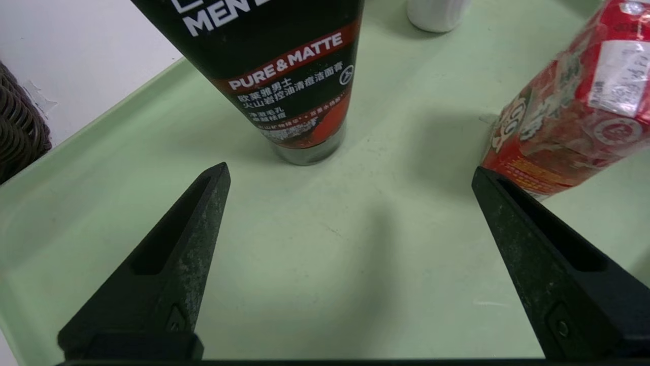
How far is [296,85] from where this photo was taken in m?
0.129

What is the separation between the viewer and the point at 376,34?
0.218 meters

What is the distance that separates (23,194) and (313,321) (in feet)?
0.618

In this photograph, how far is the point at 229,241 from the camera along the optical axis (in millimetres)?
183

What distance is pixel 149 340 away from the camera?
59 millimetres

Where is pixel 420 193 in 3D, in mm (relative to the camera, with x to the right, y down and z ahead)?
(54, 5, 184)

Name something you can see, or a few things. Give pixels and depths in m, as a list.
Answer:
- carton (569, 117): 0.110 m
- black tube (284, 77): 0.123 m

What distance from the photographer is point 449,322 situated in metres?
0.164

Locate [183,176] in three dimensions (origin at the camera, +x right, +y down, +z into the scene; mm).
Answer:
(-85, -5, 196)

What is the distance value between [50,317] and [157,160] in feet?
0.333

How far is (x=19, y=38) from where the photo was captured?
9.48 inches

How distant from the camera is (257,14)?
0.327 feet

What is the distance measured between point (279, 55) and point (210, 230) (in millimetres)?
64

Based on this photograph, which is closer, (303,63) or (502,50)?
(303,63)

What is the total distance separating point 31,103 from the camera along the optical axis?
222 millimetres

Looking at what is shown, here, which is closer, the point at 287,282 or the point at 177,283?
the point at 177,283

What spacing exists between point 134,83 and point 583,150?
0.252 meters

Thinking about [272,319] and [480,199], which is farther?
[272,319]
